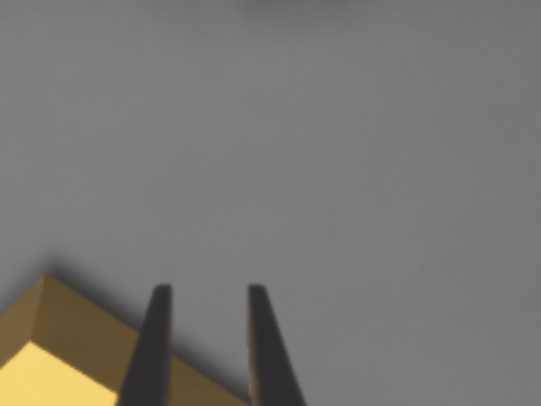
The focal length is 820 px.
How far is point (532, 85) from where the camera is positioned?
0.524ft

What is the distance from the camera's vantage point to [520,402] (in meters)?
0.21

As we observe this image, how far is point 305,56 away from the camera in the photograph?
15.2cm

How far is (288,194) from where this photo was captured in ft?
0.55

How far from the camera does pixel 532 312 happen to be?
19.2 cm
